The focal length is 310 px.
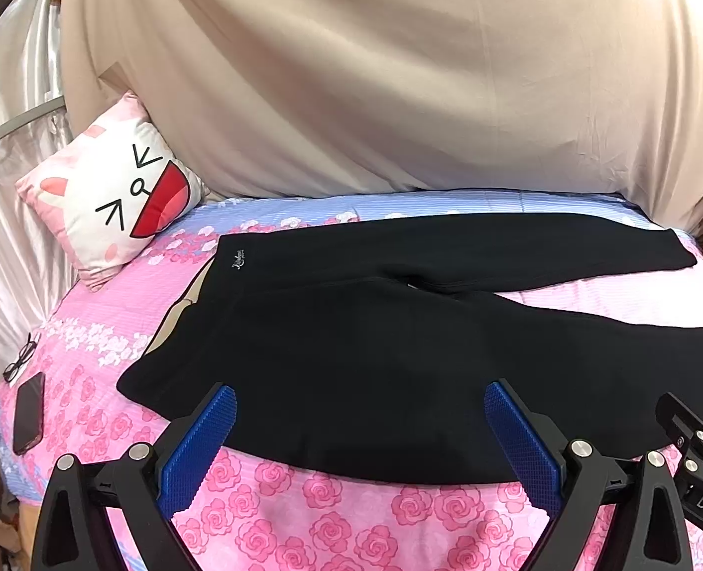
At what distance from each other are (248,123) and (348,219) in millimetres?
271

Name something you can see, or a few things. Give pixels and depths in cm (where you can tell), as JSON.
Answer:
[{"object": "beige sheet", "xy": [386, 79], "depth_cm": 38.1}, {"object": "cat-face pillow", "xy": [116, 197], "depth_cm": 48.9}, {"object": "pink rose bedsheet", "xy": [336, 526], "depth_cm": 17.8}, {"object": "phone", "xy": [30, 412]}]

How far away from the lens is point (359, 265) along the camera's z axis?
15.75 inches

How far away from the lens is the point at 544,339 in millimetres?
276

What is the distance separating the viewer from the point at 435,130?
1.405ft

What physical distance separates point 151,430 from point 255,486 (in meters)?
0.140

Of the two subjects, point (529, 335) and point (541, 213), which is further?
point (541, 213)

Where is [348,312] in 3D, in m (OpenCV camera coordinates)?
(-0.004, 0.030, 0.341)

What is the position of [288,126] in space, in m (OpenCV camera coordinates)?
(-0.115, -0.290, 0.502)

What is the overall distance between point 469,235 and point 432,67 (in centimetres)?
25.9

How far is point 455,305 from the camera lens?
1.076 ft

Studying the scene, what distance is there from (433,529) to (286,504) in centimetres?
11.4

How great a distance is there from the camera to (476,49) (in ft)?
1.022

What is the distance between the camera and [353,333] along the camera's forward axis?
1.046ft

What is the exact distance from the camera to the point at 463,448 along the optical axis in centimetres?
21.1

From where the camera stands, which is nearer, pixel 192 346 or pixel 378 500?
pixel 378 500

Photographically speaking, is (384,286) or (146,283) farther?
(146,283)

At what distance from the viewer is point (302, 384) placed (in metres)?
0.279
